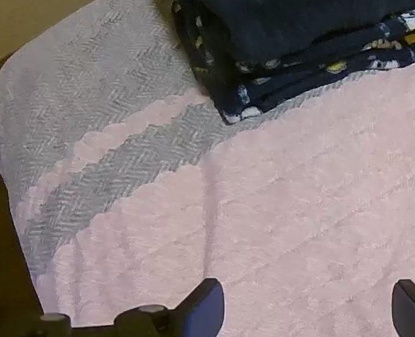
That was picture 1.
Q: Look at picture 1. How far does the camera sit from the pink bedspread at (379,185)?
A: 43.5cm.
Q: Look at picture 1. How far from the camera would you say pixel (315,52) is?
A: 46.7cm.
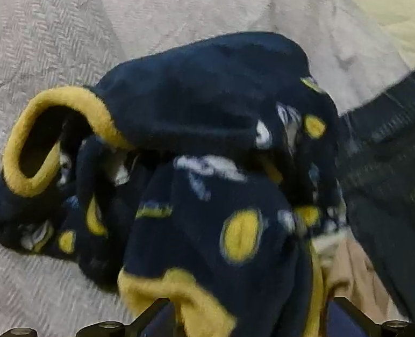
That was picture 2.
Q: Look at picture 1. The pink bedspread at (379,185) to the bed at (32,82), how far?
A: 45.8cm.
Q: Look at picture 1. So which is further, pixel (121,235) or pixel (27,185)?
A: Pixel (27,185).
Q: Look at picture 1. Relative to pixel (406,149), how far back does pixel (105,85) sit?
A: 9.8cm.
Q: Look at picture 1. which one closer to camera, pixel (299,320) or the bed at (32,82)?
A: Pixel (299,320).
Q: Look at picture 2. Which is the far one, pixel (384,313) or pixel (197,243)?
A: Pixel (384,313).
